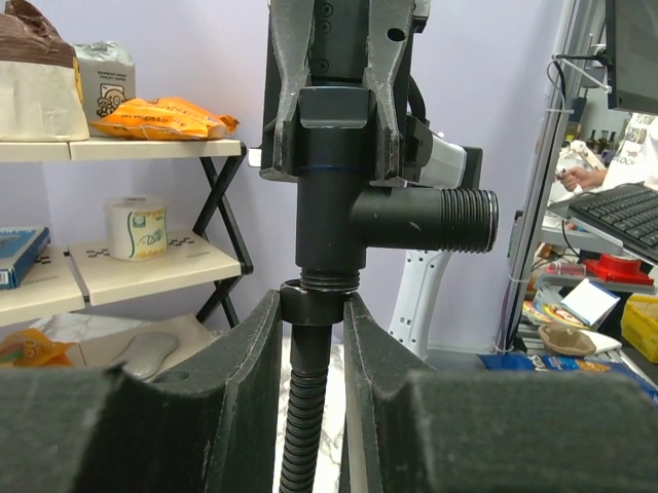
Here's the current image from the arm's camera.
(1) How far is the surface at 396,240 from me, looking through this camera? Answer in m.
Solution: 0.126
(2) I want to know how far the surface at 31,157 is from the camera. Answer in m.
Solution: 0.464
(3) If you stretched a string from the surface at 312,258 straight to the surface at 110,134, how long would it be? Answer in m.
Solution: 0.564
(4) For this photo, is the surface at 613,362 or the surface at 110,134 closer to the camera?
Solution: surface at 110,134
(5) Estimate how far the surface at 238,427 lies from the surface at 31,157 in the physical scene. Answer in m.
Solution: 0.535
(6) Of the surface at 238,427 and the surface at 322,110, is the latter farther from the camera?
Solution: Yes.
